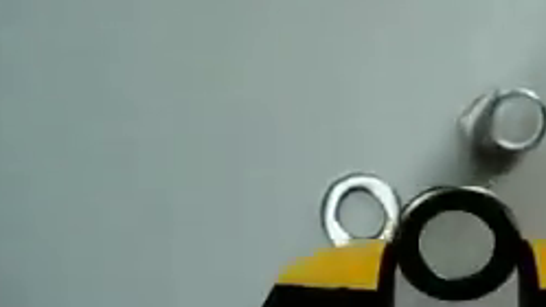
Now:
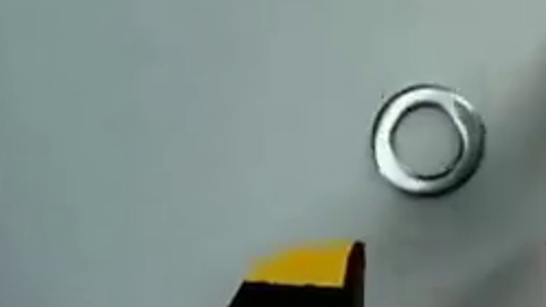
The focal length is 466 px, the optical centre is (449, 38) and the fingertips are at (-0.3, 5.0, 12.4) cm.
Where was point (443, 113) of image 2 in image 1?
[371, 194]
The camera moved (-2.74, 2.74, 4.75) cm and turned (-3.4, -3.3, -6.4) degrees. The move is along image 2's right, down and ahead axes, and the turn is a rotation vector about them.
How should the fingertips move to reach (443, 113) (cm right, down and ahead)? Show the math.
Same point in image 1: (371, 194)
Lens distortion: too large to triangulate
Depth ≈ 14.9 cm
Right of the camera = (x - centre x) · depth / focal length = (443 - 449) · 14.9 / 466 = -0.2 cm
Down from the camera = (y - centre y) · depth / focal length = (113 - 38) · 14.9 / 466 = 2.4 cm
From the fingertips = (right, down, depth) - fingertips = (-0.2, 2.4, 14.9) - (-0.3, 5.0, 12.4) = (0.1, -2.6, 2.5) cm
Is that point where the fingertips would close? no
